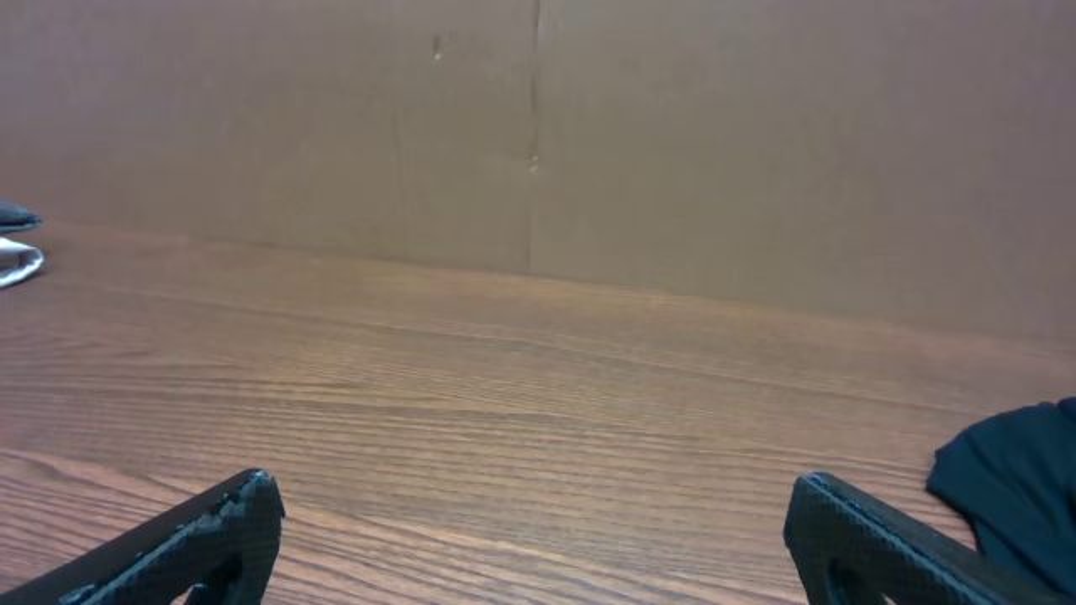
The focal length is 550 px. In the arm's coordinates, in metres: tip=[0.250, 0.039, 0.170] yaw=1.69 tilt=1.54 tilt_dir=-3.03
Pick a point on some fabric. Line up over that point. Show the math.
Fabric: at (1002, 476)
Going straight down, the gripper lands: below the image
Error right in the image ≈ 0.327 m
Error up in the image ≈ 0.204 m
Image right, in the arm's axes = (cos(yaw), sin(yaw)) = (cos(1.69), sin(1.69)) = (-0.119, 0.993)
Image up, in the arm's axes = (-sin(yaw), cos(yaw)) = (-0.993, -0.119)
Move = error right · image right + error up · image up = 0.327 · (-0.119, 0.993) + 0.204 · (-0.993, -0.119) = (-0.241, 0.300) m
Goal = tip + move = (0.250, 0.039) + (-0.241, 0.300) = (0.009, 0.339) m
Length of the move = √((-0.241)² + 0.300²) = 0.385 m
Lined up already (within 0.02 m)? 0.385 ≥ 0.02, so no
